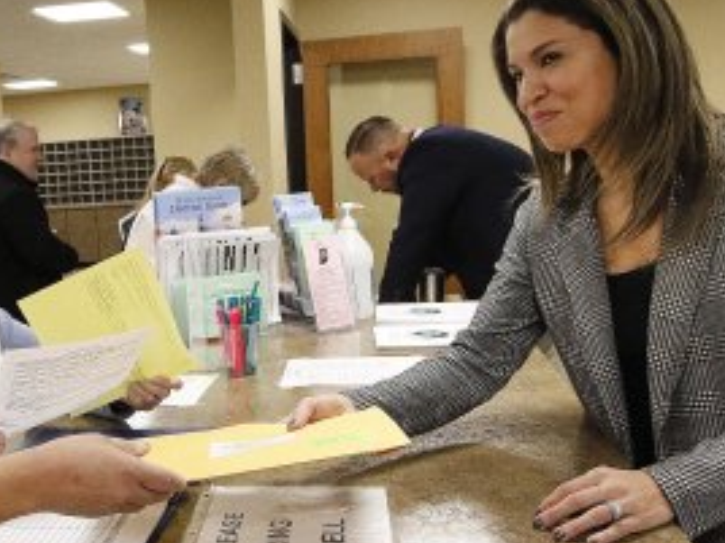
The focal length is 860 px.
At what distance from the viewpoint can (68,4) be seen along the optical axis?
21.1 feet

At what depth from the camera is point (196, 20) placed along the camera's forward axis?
6.08m

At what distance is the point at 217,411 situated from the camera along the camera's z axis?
57.4 inches

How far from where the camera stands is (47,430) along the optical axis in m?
1.36

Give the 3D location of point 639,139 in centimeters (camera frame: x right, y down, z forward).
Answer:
(36, -18, 123)

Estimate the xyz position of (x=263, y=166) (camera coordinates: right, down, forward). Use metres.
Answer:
(-0.52, -0.54, 4.39)

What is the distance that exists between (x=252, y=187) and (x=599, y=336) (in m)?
2.57

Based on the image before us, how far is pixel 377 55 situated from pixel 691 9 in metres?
1.93

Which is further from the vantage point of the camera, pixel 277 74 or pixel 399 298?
pixel 277 74

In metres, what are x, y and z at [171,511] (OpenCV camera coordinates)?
(-0.23, 0.28, 0.99)

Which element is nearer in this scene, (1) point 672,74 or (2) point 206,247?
(1) point 672,74

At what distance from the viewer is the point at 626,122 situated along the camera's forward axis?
1.24 m

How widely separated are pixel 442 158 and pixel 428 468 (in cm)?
197

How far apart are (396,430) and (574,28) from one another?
0.61 meters

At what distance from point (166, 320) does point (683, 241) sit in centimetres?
79

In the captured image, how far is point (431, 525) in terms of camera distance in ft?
3.20

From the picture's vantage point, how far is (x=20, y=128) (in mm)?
3850

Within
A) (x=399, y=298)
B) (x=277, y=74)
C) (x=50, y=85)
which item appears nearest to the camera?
(x=399, y=298)

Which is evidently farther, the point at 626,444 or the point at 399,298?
the point at 399,298

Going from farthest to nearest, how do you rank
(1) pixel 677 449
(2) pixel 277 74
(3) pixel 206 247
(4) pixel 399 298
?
(2) pixel 277 74 → (4) pixel 399 298 → (3) pixel 206 247 → (1) pixel 677 449

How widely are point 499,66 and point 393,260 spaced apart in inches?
59.7

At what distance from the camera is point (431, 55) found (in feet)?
18.8

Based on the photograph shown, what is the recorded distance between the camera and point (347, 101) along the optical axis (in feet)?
19.3
